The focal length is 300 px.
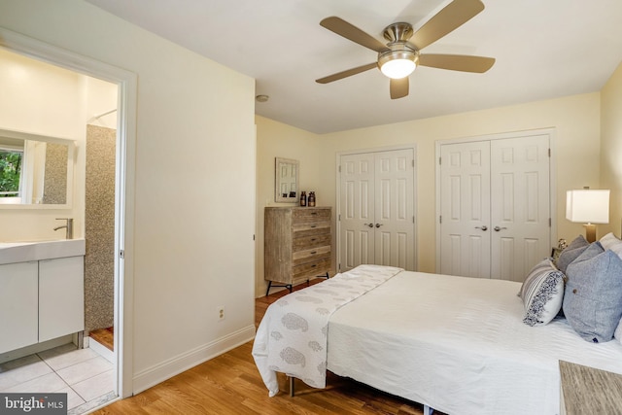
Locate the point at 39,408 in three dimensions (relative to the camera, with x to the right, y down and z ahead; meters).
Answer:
(-1.66, 1.23, 1.86)

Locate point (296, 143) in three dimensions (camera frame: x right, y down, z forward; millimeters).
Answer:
(-214, -975, 4629)

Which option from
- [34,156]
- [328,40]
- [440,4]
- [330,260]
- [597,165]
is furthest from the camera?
[330,260]

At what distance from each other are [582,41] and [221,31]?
2.54 meters

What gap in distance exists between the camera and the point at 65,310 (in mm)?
2502

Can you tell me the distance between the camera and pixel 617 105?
2584 mm

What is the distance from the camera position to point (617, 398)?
0.83 m

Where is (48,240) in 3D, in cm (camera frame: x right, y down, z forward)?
(-227, 29, 263)

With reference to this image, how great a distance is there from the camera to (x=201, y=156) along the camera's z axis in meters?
2.41

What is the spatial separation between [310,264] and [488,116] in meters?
2.92

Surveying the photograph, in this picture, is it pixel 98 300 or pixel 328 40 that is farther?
pixel 98 300

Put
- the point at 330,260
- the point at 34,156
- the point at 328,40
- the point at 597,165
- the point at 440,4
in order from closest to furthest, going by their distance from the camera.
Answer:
the point at 440,4 < the point at 328,40 < the point at 34,156 < the point at 597,165 < the point at 330,260

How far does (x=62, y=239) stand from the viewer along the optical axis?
269 centimetres

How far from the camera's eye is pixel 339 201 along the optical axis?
488 centimetres

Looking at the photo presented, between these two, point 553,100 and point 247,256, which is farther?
point 553,100

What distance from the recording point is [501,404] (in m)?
1.38

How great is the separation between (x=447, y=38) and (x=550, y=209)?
2.45 meters

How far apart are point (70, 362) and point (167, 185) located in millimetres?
1625

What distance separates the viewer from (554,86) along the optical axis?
2986 millimetres

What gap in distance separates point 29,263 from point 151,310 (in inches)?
42.5

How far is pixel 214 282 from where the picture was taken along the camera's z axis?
2514 millimetres

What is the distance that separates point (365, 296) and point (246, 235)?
1235mm

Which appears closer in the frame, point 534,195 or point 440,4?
point 440,4
